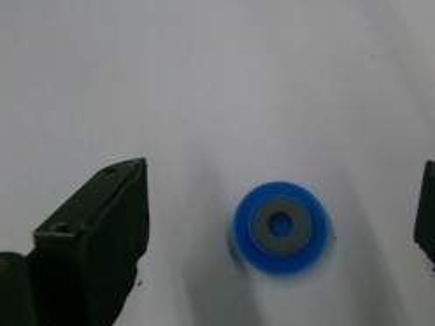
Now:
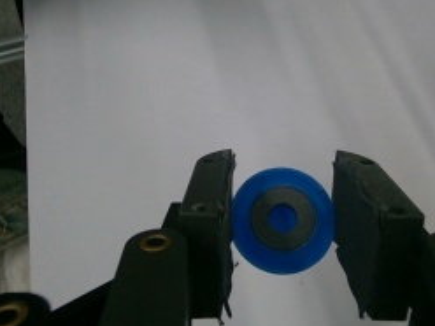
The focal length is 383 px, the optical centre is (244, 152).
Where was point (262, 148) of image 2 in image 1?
[267, 54]
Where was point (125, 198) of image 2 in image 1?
[71, 125]
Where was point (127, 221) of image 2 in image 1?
[73, 156]
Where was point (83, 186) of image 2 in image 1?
[11, 110]
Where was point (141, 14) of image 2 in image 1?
out of view
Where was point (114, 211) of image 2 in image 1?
[55, 142]
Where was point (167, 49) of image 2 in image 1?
out of view
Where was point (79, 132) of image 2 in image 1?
[10, 40]
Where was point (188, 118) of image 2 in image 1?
[163, 19]
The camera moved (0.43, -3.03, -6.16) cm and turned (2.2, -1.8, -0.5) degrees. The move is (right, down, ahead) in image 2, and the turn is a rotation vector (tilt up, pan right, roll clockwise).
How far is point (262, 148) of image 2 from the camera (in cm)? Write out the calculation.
Same point in image 1: (267, 54)
Lens distortion: small
With the camera's turn undone = (267, 54) rotated by (-2.2, 1.8, 0.5) degrees = (280, 70)
Shift in y = 70 − 148 = -78 px
Pixels from centre = 70 − 152 = -82 px
Depth = (focal length × move down − pixels from centre × move ahead) / shift = (383 × (-3.03) − (-82) × (-6.16)) / (-78) = (-1160.49 − 505.12) / (-78) = -1665.61 / (-78) = 21.4 cm
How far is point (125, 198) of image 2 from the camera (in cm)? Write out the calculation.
Same point in image 1: (71, 125)
Lens distortion: small
With the camera's turn undone = (71, 125) rotated by (-2.2, 1.8, 0.5) degrees = (86, 139)
Shift in y = 139 − 198 = -59 px
Pixels from centre = 139 − 152 = -13 px
Depth = (focal length × move down − pixels from centre × move ahead) / shift = (383 × (-3.03) − (-13) × (-6.16)) / (-59) = (-1160.49 − 80.08) / (-59) = -1240.57 / (-59) = 21.0 cm
